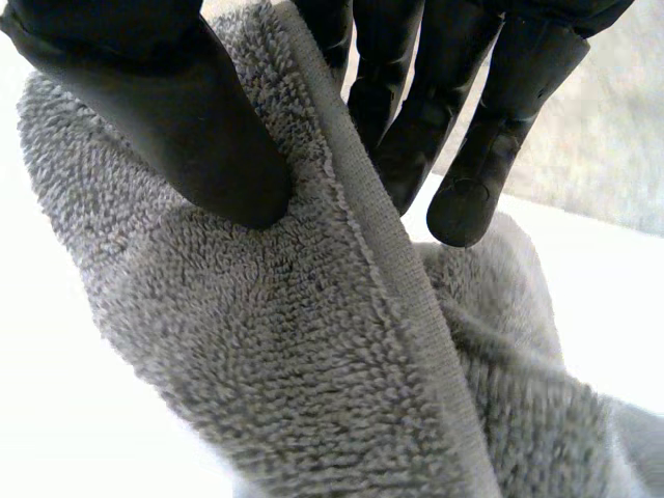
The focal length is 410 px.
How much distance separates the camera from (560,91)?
0.533 metres

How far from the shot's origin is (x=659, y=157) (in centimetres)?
51.5

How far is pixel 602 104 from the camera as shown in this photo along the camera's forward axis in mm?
519

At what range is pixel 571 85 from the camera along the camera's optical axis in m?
0.525

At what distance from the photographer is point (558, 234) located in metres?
0.507

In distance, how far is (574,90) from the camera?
526 millimetres

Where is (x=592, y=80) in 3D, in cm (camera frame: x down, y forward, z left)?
(-21.0, 51.4, -33.6)

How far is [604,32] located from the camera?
0.492 meters

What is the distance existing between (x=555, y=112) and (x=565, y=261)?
0.729 feet

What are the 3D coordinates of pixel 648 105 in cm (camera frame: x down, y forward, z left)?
(-17.4, 50.1, -39.7)

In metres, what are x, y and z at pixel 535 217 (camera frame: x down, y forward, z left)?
(-0.038, 0.548, -0.279)

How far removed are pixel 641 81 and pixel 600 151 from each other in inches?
3.56

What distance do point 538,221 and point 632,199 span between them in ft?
0.436

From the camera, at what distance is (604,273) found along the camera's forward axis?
436 millimetres

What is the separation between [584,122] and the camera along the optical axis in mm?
535
